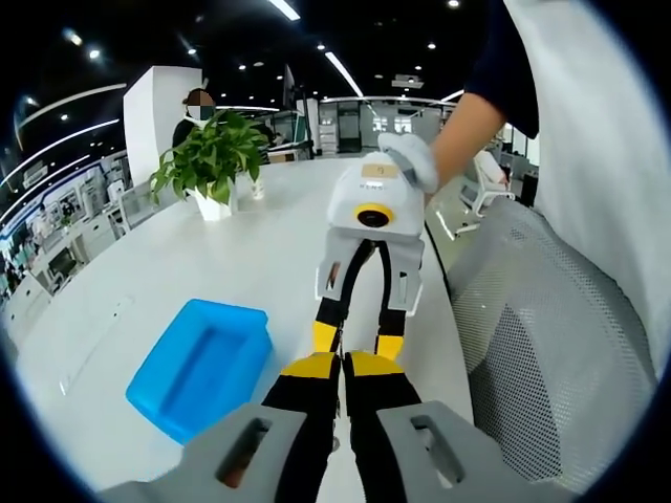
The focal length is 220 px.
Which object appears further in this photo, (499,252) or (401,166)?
(499,252)

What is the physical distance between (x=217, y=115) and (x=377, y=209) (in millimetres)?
629

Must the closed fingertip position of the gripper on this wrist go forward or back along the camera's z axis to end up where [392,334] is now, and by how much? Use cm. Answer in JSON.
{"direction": "forward", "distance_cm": 5.0}

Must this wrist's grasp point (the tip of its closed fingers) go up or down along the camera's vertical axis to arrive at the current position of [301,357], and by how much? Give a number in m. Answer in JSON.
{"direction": "down", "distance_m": 0.059}

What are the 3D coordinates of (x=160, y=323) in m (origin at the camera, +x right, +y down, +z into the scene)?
(-0.289, 0.112, 0.259)

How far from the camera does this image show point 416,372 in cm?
20.1

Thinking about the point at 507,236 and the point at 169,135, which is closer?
the point at 507,236

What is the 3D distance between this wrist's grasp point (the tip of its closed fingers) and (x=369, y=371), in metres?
0.03

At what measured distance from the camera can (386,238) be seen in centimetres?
18.5

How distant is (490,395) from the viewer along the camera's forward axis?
0.534ft

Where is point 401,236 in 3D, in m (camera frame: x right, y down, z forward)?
(0.050, -0.014, 0.177)

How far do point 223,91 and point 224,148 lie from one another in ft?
15.71

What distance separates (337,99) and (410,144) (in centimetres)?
595.1

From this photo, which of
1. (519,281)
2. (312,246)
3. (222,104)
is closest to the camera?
(519,281)

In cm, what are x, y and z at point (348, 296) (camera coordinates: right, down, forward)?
(0.8, 3.6, 18.9)

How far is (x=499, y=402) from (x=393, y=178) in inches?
9.56

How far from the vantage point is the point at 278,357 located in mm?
227

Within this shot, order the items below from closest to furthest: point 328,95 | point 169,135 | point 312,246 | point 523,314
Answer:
point 523,314, point 312,246, point 169,135, point 328,95

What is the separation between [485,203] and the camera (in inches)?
67.20

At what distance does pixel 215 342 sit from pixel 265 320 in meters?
0.10

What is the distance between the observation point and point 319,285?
0.19 metres

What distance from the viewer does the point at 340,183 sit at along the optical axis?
151mm

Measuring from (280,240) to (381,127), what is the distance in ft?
18.76

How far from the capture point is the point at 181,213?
77.0cm

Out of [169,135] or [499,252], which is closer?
[499,252]

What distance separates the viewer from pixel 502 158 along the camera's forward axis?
402.2 centimetres

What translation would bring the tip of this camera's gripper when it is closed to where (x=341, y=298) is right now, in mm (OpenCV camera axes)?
(-2, -21, 70)
